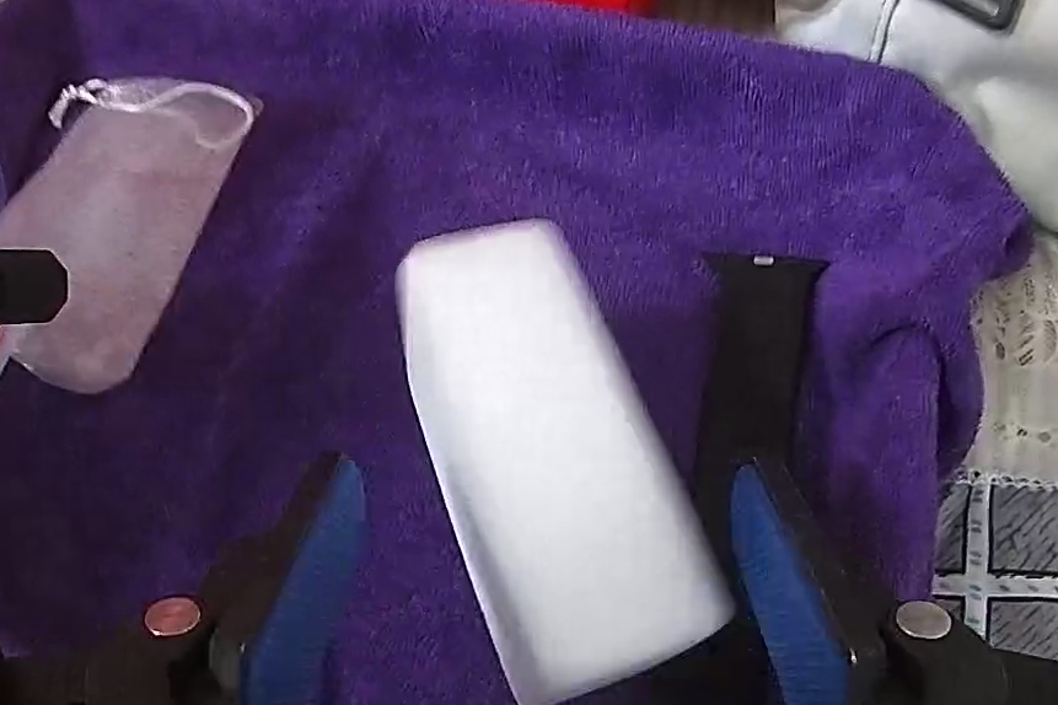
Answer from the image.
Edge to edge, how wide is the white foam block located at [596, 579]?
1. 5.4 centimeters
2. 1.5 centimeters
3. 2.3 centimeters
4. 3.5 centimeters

4. 3.5 centimeters

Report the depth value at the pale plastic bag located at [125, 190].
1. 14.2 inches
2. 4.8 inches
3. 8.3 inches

3. 8.3 inches

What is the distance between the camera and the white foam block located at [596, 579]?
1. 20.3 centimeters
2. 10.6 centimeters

2. 10.6 centimeters

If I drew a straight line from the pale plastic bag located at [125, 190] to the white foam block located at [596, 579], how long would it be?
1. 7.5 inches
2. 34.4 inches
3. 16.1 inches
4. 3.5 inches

1. 7.5 inches

